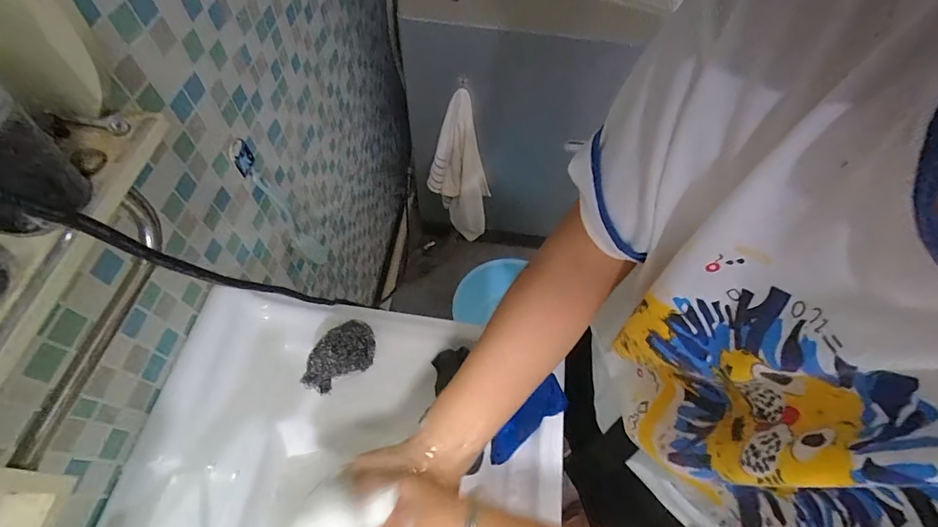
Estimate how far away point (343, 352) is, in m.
0.504
